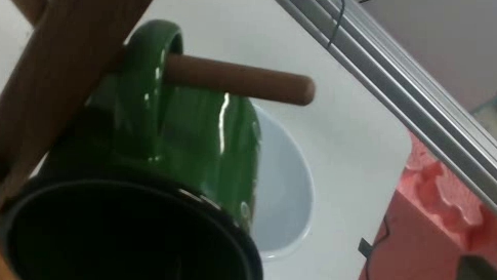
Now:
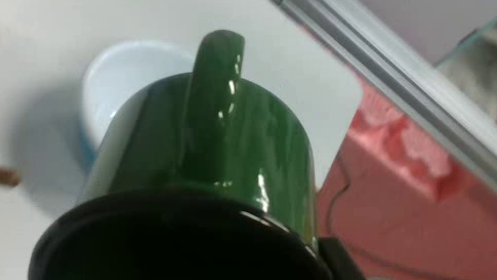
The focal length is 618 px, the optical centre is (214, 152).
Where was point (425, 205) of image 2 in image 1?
[456, 254]
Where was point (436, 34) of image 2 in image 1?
[476, 82]
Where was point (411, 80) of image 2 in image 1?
[453, 130]
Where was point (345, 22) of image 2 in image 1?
[391, 68]
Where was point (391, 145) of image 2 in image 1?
[425, 190]
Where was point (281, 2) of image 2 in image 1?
[329, 46]
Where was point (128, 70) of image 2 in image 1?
hidden
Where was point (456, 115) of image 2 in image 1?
[496, 167]
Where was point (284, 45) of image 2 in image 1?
[337, 94]
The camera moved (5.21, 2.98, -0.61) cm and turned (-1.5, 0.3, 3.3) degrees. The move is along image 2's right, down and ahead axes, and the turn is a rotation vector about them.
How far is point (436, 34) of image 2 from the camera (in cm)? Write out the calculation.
Same point in image 1: (476, 82)
Lens distortion: small
Without the rotation = (476, 82) rotated by (1.5, -0.3, -3.3) degrees = (468, 51)
Shift in x = 468 - 436 = 32 px
Pixels from centre = 468 - 214 = 254 px
Depth = (focal length * move right - pixels from centre * move ahead) / shift = (618 * 5.21 - 254 * (-0.61)) / 32 = (3219.78 - (-154.94)) / 32 = 3374.72 / 32 = 105.5 cm
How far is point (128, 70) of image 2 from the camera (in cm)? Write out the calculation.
Same point in image 1: hidden, so can't triangulate
Estimated depth ~ 51.6 cm
